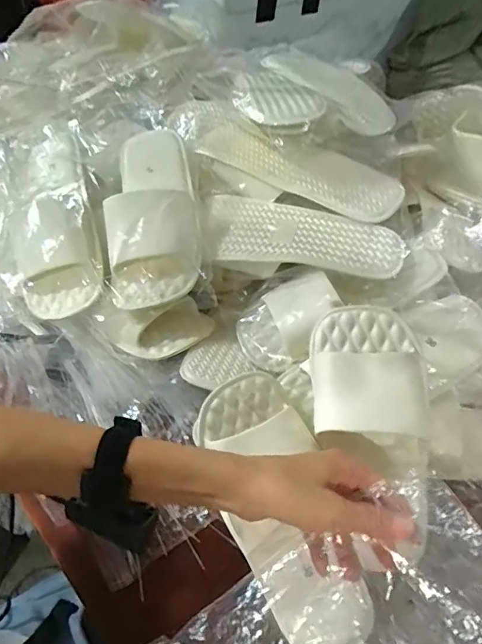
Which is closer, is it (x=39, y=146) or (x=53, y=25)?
(x=39, y=146)

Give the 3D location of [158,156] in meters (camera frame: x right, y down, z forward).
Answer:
(-0.105, -0.208, 0.591)

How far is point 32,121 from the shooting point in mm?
744

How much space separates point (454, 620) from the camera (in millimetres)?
319

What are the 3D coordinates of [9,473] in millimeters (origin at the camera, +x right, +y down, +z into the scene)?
(-165, 108, 322)

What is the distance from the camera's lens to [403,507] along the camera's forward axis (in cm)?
32.7

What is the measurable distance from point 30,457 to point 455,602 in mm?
306

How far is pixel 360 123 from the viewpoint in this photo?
596 mm

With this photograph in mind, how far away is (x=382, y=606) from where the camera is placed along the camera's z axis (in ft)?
1.081

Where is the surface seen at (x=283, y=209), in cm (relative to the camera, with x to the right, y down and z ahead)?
(5.0, -13.6, 57.6)

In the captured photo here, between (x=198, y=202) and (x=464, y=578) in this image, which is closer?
(x=464, y=578)

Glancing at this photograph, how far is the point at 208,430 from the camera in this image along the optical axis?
0.432 metres

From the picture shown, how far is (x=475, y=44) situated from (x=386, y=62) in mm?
370

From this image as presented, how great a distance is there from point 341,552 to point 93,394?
297 mm

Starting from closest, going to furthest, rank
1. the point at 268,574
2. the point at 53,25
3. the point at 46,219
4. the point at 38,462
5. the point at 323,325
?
1. the point at 38,462
2. the point at 268,574
3. the point at 323,325
4. the point at 46,219
5. the point at 53,25

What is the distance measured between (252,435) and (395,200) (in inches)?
13.19

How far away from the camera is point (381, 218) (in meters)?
0.554

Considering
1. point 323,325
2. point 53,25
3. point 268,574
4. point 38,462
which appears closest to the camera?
point 38,462

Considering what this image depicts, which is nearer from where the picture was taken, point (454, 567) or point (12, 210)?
point (454, 567)

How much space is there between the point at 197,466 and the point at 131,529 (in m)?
0.095

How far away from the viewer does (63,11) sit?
0.728 meters

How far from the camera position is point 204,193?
631 millimetres

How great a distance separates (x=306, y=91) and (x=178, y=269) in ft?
0.891
